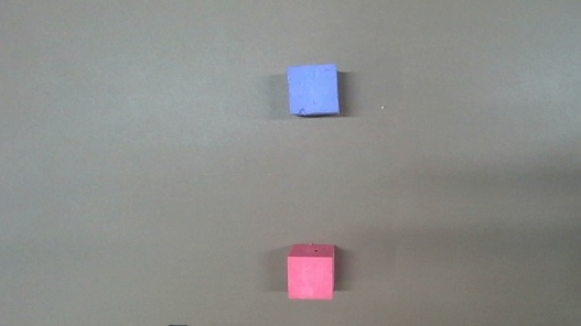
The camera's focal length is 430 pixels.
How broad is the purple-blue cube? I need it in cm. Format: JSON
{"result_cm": 6.0}
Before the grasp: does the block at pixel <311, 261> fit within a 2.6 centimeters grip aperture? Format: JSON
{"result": false}
